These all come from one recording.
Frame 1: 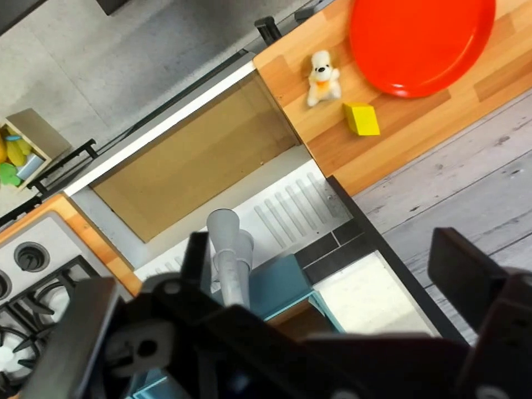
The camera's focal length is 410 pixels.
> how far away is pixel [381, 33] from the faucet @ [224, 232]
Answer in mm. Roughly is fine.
314 mm
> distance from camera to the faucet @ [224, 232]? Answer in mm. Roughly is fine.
430 mm
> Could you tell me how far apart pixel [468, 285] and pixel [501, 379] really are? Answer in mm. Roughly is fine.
65 mm
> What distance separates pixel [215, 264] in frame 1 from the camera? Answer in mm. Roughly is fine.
422 mm
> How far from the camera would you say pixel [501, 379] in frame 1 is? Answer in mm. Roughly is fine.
77 mm
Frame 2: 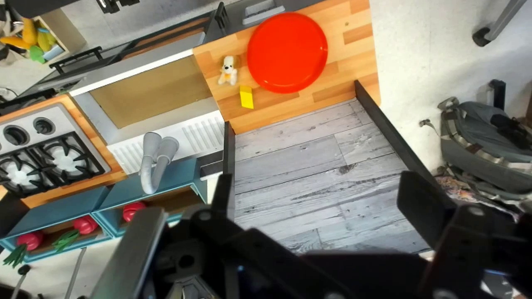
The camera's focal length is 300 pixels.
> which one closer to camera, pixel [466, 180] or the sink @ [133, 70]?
The sink @ [133, 70]
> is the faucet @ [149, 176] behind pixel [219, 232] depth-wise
Yes
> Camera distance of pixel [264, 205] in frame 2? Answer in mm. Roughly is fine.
569 mm
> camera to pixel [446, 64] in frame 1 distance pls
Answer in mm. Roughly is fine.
530 mm
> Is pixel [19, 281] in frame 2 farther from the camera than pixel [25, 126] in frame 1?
Yes
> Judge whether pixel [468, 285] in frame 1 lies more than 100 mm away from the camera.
Yes
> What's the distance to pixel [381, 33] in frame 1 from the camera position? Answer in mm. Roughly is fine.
508 mm
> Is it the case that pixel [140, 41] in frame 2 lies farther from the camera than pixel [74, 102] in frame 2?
Yes
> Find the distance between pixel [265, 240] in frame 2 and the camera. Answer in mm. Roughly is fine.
92 mm
